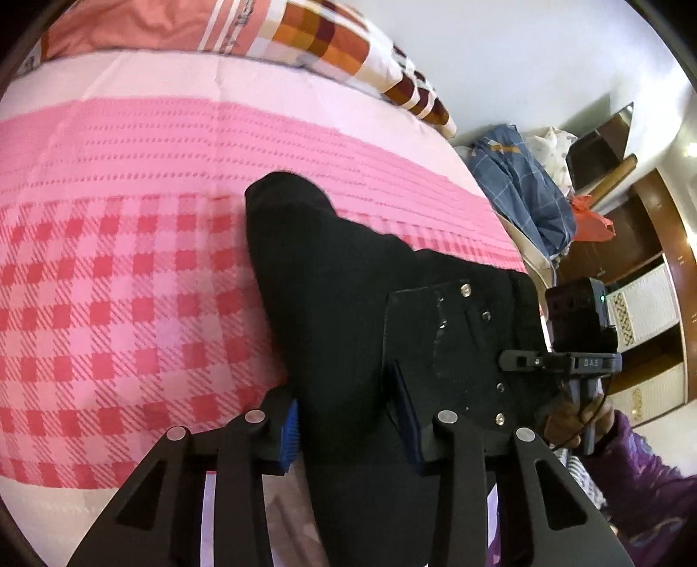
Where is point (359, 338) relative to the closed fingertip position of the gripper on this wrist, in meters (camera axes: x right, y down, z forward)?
(0.005, -0.013, 0.003)

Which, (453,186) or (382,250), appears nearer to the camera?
(382,250)

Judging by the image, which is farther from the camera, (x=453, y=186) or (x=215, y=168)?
(x=453, y=186)

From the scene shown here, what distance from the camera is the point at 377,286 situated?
15.1 cm

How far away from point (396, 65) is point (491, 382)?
1.841ft

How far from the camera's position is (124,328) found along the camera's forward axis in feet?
0.33

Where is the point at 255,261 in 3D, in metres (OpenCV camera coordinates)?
(-0.051, -0.018, 0.141)

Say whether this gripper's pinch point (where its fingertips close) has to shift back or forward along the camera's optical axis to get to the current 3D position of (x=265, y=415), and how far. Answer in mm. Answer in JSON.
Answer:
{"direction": "back", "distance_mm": 51}

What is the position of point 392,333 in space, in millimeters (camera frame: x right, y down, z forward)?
(24, 22, 148)

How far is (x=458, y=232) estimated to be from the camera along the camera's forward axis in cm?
37.5

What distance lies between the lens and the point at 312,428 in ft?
0.36

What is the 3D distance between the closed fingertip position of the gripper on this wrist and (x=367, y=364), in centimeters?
0.9

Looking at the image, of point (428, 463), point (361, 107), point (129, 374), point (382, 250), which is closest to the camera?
point (428, 463)

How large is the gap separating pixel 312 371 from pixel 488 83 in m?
0.93

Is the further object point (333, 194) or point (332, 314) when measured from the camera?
point (333, 194)

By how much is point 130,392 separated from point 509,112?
1.16 meters

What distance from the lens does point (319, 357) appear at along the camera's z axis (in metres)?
0.12

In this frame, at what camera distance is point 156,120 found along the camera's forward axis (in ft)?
0.48

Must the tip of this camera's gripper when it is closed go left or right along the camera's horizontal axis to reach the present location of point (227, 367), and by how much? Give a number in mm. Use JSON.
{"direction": "left", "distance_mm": 64}

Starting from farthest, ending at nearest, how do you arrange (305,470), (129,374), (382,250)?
(382,250) → (305,470) → (129,374)

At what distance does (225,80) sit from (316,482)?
1.253ft

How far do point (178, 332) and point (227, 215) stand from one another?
85 millimetres

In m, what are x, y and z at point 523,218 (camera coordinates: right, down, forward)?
(0.553, -0.242, 0.703)

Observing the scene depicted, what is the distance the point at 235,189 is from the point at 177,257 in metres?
0.07

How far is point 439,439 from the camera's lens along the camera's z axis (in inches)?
2.70

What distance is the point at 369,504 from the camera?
11.6 centimetres

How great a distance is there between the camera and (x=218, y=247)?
0.15 meters
